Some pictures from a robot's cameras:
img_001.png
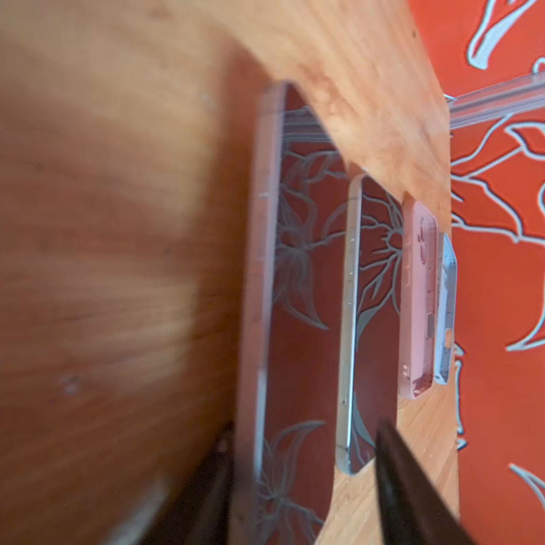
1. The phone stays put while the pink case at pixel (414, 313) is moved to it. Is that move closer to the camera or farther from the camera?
closer
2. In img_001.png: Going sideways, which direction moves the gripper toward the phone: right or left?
right
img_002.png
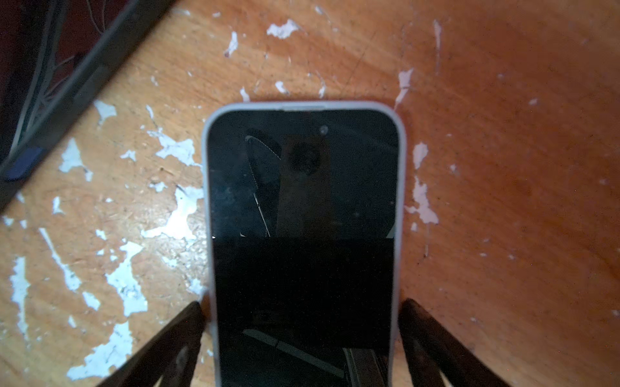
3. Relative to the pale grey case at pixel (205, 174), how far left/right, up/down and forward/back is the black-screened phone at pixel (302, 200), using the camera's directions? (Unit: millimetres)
right: 36 millimeters, then down: 9 millimeters, then forward: 1 millimeter
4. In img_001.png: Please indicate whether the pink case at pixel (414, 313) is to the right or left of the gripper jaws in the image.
right
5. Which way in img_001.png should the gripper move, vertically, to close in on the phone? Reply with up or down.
up
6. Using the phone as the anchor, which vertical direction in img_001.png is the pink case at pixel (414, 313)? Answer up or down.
down
